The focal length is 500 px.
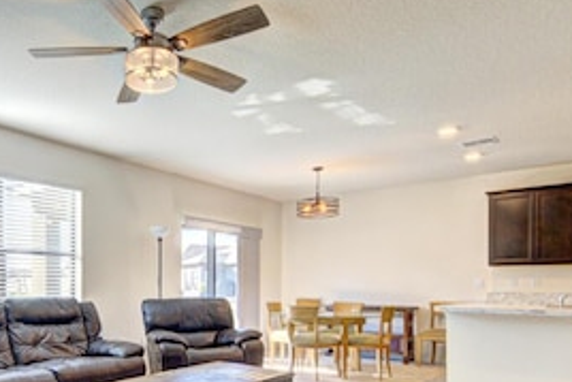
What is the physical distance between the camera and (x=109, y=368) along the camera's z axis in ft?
12.3

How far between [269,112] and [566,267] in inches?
180

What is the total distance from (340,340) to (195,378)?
3204mm

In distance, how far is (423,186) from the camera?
26.4 ft

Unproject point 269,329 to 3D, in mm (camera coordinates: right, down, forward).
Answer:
(-294, 2109, 7491)

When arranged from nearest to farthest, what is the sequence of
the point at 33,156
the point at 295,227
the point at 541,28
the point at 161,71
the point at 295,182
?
the point at 161,71, the point at 541,28, the point at 33,156, the point at 295,182, the point at 295,227

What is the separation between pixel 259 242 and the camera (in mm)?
8305

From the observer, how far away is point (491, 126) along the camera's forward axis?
17.4 ft

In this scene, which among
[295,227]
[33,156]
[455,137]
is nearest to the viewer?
[33,156]

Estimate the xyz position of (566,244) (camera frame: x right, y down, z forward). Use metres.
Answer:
(3.04, 0.71, 6.71)

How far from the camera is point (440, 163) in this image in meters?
6.80

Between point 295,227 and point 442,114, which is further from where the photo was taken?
point 295,227

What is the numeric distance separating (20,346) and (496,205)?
589 centimetres

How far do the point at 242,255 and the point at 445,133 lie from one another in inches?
143

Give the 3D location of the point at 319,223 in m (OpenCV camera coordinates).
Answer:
(0.42, 0.59, 8.69)

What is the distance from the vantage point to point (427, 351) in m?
7.54

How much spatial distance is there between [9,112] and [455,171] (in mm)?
5578

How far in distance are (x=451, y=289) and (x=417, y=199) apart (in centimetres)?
136

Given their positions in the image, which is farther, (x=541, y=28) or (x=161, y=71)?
(x=541, y=28)

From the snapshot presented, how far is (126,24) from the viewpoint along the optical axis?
2.35 m

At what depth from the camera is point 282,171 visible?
6727 millimetres

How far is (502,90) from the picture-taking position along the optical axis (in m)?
4.36

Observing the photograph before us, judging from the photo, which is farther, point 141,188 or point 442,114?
point 141,188
